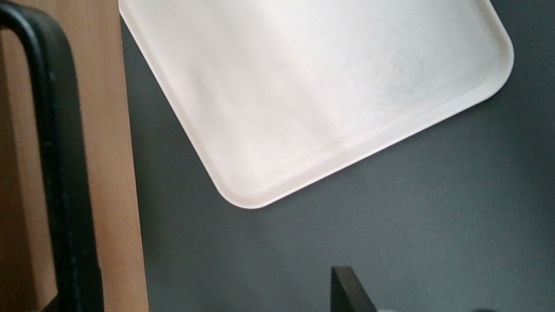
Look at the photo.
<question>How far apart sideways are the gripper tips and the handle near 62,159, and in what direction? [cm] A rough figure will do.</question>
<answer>4 left</answer>
